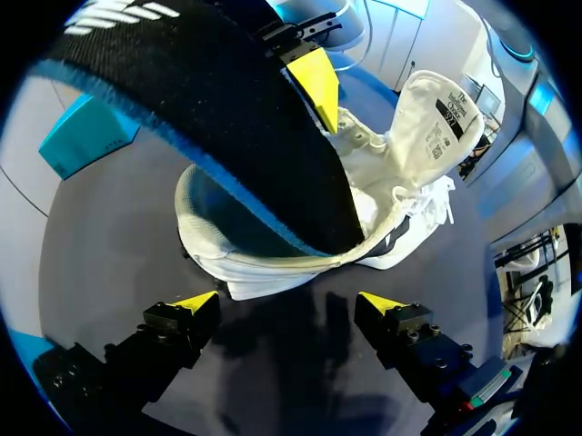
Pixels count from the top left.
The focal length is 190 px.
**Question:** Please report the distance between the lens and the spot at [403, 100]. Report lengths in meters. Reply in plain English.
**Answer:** Measured from the camera, the spot at [403, 100] is 0.107 meters away.

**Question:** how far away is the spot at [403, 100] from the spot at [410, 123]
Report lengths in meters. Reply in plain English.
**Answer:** The segment joining the spot at [410, 123] and the spot at [403, 100] has a length of 0.020 meters.

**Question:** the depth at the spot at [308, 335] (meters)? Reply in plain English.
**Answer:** The camera sees the spot at [308, 335] at a depth of 0.158 meters.

